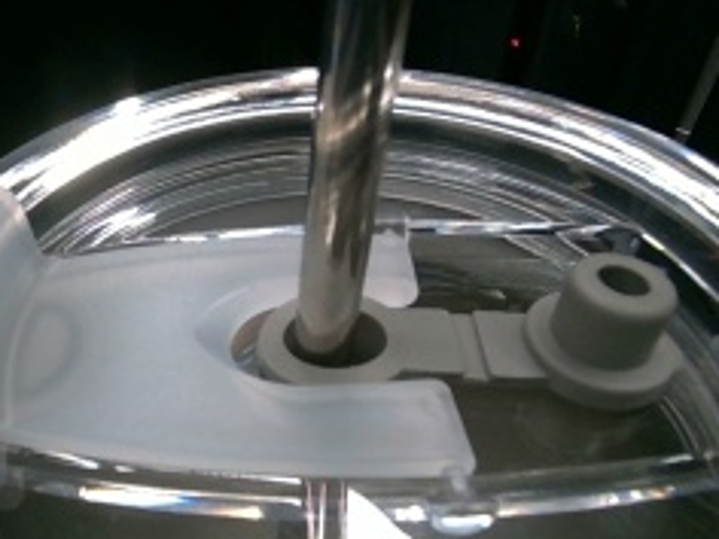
Is pixel (693, 98) nearer to the camera than pixel (522, 22), or the other way round? Tell me briefly.
Of pixel (522, 22) and pixel (693, 98), the shallower in depth is pixel (522, 22).
Quick sanity check: pixel (677, 83) more than 10 feet out from the camera? (Y/N)
N
What's the distance from my viewpoint to pixel (19, 98)? Tell me briefly.
The distance from the camera to pixel (19, 98) is 3.9 feet.
Distance from camera to pixel (653, 108) minus distance to pixel (159, 13): what is it? Tell me briefly.
Measured from the camera, pixel (653, 108) sits behind pixel (159, 13) by 2.3 feet.
